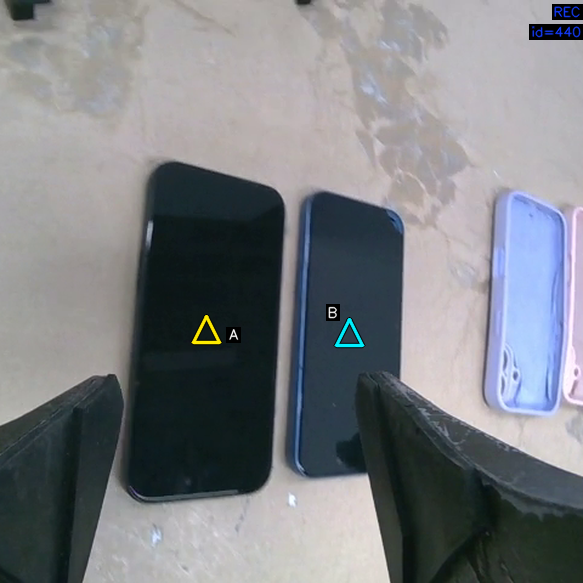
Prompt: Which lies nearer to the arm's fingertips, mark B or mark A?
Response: Mark A

